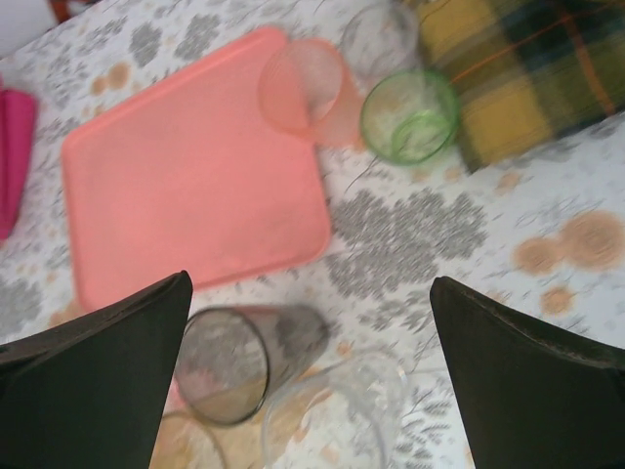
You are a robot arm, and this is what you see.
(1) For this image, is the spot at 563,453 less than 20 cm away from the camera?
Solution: Yep
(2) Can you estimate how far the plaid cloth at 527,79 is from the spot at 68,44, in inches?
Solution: Approximately 24.9 in
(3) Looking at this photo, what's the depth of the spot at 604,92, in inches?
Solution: Approximately 11.1 in
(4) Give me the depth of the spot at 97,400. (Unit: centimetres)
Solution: Approximately 8.6 cm
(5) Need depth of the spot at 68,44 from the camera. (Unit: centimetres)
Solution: Approximately 57.9 cm
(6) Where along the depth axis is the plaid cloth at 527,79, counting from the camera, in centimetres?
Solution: Approximately 29.6 cm
